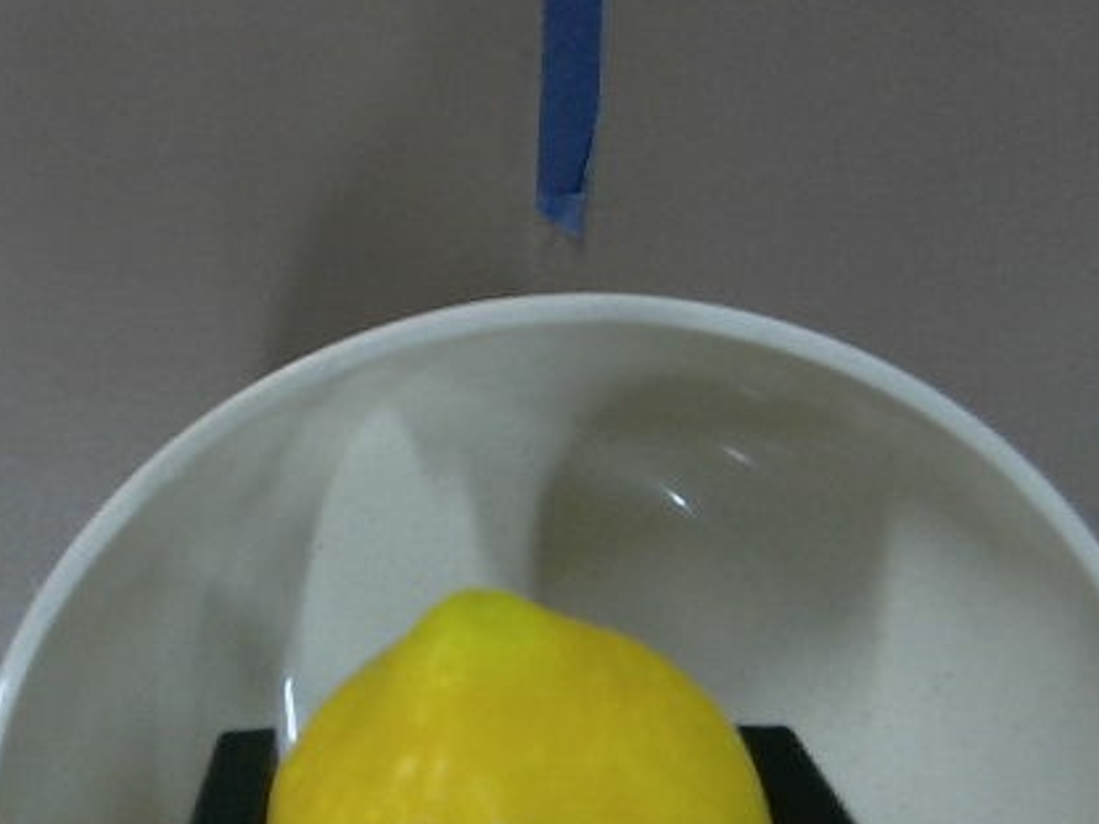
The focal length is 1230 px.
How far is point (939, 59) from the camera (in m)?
0.20
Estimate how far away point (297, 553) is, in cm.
21.0
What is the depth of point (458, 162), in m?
0.21
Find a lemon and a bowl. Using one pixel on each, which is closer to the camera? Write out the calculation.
Lemon: pixel (516, 798), depth ≈ 12.6 cm
Bowl: pixel (727, 487), depth ≈ 21.5 cm
Depths: 12.6 < 21.5
Closer to the camera: lemon
